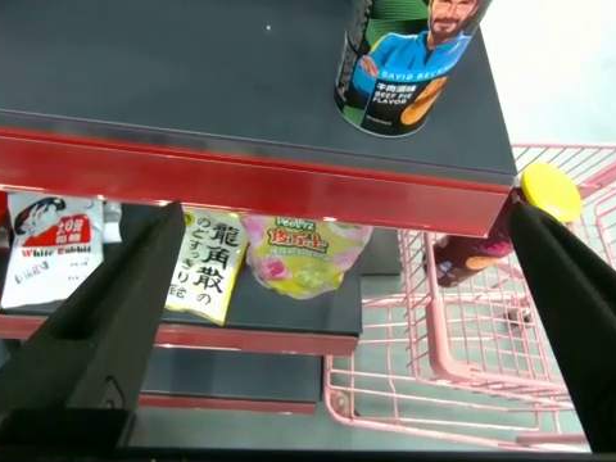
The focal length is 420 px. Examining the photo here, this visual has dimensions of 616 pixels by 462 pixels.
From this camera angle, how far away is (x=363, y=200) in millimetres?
271

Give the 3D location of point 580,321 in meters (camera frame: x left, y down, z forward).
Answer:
(-0.057, 0.019, 0.088)

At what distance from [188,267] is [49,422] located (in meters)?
0.579

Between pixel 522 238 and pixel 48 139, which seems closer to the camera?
pixel 522 238

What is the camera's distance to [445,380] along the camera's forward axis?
436 millimetres

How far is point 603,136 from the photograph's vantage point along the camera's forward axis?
175.0 cm

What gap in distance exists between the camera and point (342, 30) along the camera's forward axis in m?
0.321

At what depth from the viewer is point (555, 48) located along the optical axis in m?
1.950

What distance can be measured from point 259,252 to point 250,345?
15.8cm

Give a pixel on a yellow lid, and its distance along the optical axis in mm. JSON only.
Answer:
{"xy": [544, 193], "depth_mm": 422}

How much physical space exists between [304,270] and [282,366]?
47.7cm

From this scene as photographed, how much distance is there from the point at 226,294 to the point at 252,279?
0.048 meters

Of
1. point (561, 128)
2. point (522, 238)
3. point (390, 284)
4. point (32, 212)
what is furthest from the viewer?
point (561, 128)

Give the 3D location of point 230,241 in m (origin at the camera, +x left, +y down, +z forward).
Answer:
(0.119, 0.018, 0.653)

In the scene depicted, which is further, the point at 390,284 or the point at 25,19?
the point at 390,284

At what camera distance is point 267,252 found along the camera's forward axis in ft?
1.896

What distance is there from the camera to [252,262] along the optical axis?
627mm

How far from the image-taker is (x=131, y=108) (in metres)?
0.254
